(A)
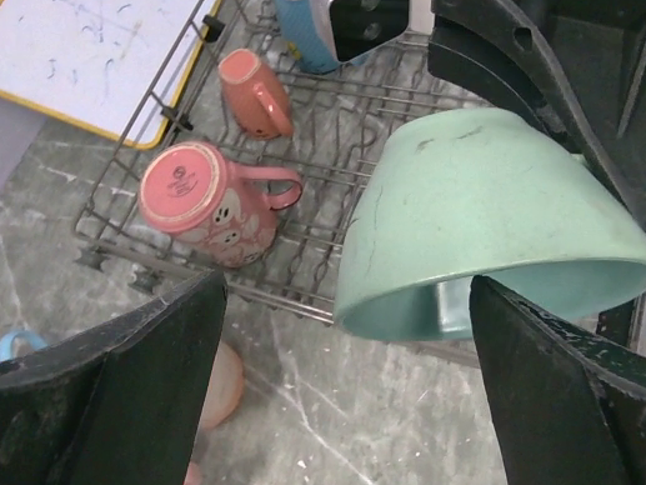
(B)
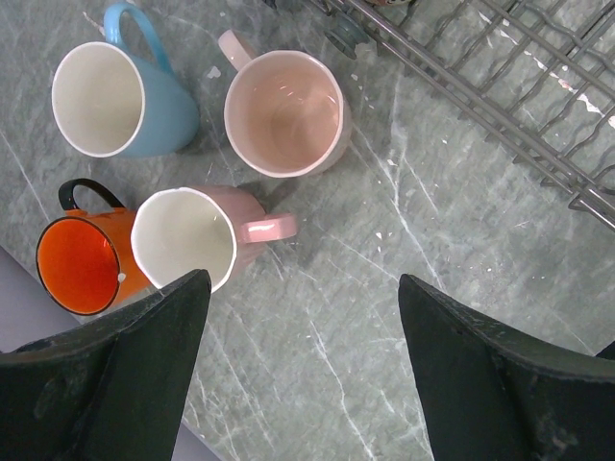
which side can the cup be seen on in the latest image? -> left
